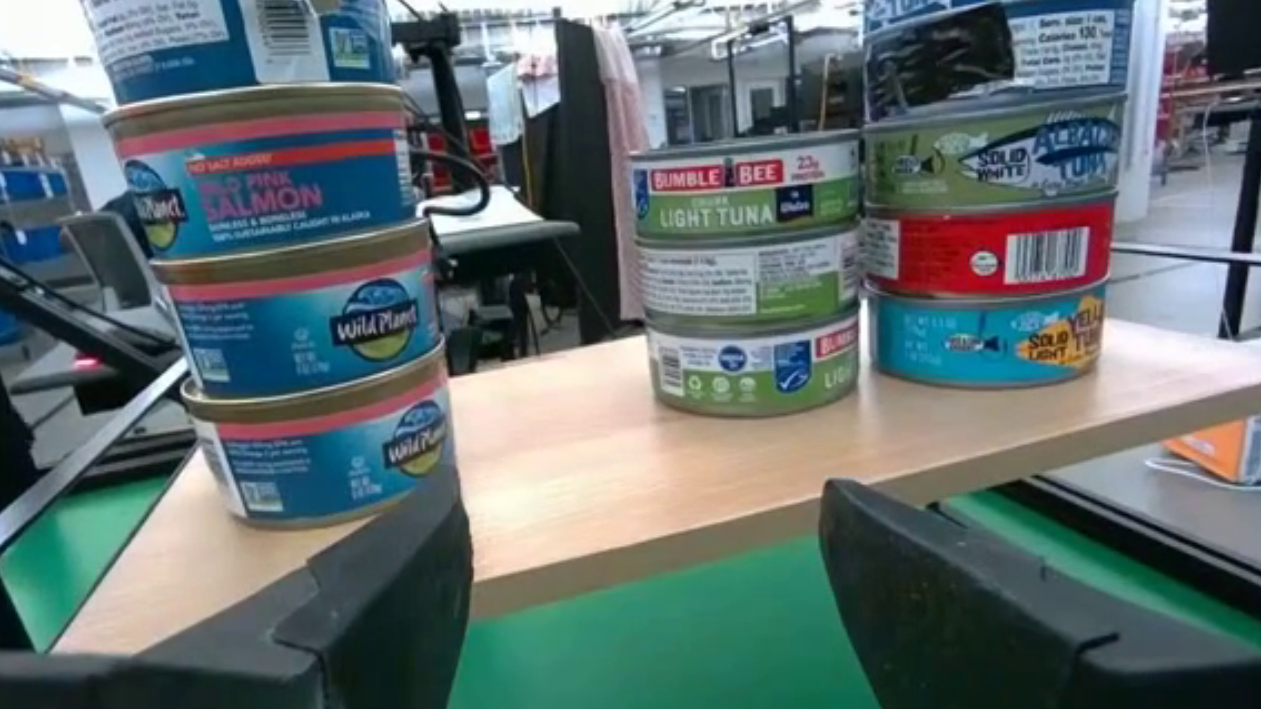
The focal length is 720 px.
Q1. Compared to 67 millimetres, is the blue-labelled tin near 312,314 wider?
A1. No.

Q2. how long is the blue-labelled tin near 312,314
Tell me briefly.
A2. Looks like 74 millimetres.

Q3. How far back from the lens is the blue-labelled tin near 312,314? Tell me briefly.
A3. The camera is 204 millimetres from the blue-labelled tin near 312,314.

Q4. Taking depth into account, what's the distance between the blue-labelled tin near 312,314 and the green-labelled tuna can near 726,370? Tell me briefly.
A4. They're about 141 millimetres apart.

